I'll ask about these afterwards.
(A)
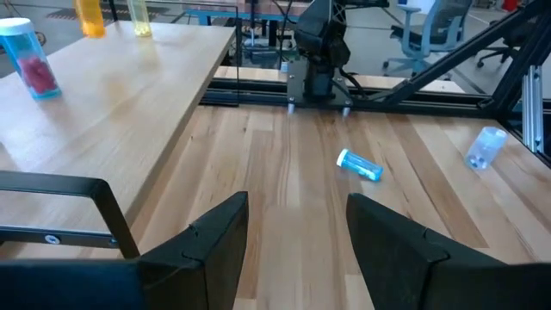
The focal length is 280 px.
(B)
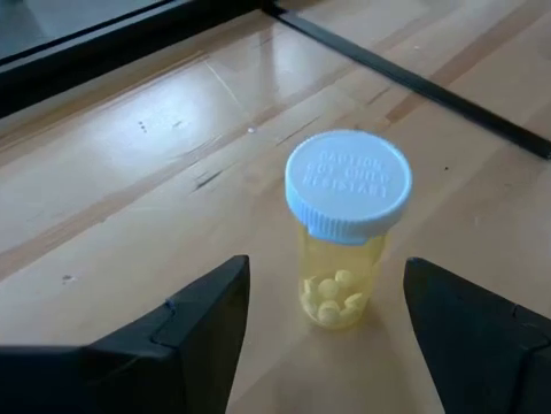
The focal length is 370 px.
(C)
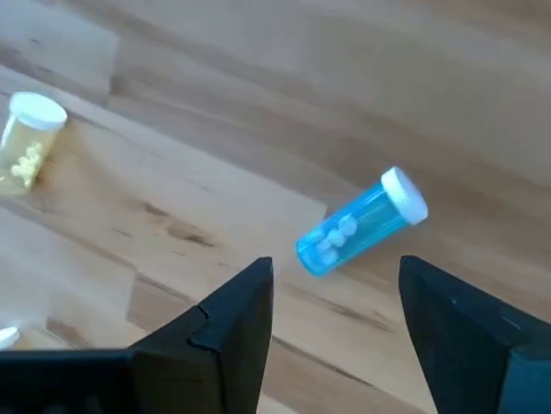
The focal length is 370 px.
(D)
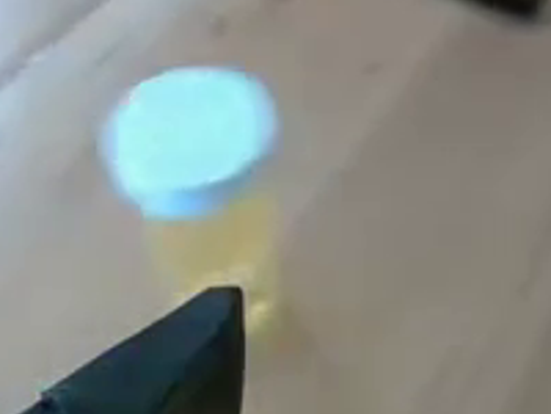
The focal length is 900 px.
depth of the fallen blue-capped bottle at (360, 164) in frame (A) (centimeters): 39.9
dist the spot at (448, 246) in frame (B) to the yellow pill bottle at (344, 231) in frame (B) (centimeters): 7.0
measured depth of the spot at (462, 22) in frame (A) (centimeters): 243.7
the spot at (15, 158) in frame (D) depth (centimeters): 22.5
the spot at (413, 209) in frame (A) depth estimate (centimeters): 36.0
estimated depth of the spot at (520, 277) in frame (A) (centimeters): 4.0
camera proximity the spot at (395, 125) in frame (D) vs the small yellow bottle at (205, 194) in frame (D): small yellow bottle at (205, 194) in frame (D)
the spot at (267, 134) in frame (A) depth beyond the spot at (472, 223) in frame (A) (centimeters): 13.3
